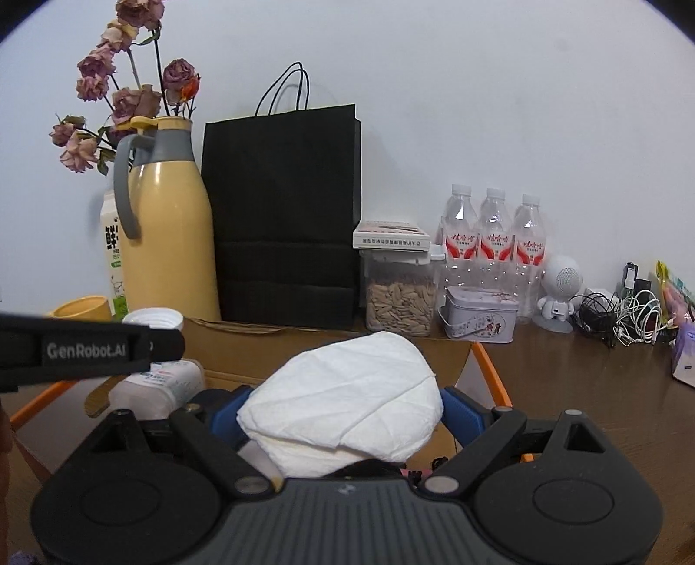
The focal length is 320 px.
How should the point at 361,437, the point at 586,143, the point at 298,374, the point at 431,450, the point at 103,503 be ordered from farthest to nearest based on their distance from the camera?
the point at 586,143
the point at 431,450
the point at 298,374
the point at 361,437
the point at 103,503

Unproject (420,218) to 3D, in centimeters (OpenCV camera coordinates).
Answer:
(12.4, -16.3, 52.8)

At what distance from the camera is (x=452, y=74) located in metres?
0.427

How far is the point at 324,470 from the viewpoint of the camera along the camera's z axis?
3.94 inches

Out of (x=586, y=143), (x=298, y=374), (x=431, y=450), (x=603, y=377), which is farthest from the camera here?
(x=586, y=143)

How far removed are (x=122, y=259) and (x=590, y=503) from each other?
47.1 centimetres

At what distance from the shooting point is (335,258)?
44.9 centimetres

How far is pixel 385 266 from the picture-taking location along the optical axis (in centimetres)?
43.3

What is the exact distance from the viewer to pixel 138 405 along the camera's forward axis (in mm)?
220

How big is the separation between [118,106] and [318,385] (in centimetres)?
49.4

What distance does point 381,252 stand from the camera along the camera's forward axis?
413 millimetres

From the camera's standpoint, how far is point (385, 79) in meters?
0.448

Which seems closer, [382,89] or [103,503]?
[103,503]

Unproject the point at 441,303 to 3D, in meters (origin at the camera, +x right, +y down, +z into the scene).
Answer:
(0.147, -0.017, 0.495)

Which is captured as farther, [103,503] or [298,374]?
[298,374]

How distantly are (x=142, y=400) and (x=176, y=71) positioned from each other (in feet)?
1.419

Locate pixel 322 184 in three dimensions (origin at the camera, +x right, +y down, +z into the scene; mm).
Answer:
(-36, -178, 419)

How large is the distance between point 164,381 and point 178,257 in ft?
0.569

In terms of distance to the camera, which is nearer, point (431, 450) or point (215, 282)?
point (431, 450)

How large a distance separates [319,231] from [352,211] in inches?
2.21

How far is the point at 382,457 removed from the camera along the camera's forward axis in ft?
0.339

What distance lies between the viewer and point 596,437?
0.215ft

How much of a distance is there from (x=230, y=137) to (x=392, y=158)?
0.877 feet
